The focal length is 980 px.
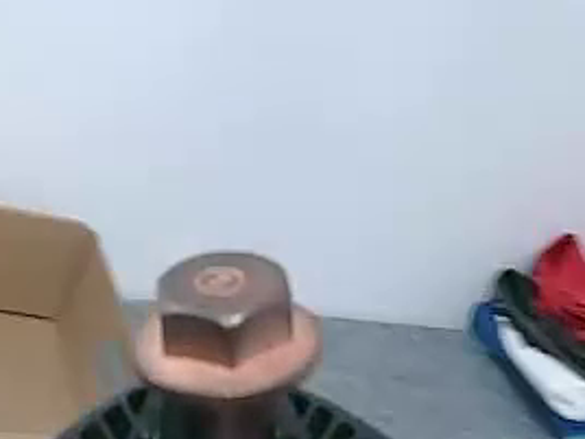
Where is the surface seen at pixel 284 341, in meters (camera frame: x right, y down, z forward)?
(-0.001, 0.015, 0.117)

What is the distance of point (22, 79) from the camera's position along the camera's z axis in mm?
530

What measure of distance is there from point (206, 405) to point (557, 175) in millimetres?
672

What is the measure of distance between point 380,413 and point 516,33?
26.7 centimetres

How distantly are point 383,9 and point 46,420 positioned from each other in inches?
12.24

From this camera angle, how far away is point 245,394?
0.113 m

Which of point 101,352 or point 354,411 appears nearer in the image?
point 101,352

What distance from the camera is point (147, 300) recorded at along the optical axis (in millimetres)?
646

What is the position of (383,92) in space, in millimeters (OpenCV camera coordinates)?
(59, -82, 639)

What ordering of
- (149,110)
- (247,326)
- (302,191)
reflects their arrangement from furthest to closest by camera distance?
(302,191) > (149,110) > (247,326)

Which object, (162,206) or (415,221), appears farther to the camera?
(415,221)

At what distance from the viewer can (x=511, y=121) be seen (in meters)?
0.701

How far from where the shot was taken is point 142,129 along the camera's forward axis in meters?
0.579

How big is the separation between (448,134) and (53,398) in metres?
0.325

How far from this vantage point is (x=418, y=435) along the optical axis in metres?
0.634

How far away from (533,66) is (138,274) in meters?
0.304

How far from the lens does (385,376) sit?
0.684 m

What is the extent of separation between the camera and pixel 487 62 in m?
0.662

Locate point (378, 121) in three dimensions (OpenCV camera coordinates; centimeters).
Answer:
(5.7, -6.5, 65.0)

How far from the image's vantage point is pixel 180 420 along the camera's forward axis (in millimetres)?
119

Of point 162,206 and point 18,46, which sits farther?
point 162,206

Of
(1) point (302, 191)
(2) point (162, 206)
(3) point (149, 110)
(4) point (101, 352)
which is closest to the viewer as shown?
(4) point (101, 352)

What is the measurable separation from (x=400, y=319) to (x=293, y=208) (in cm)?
15.8
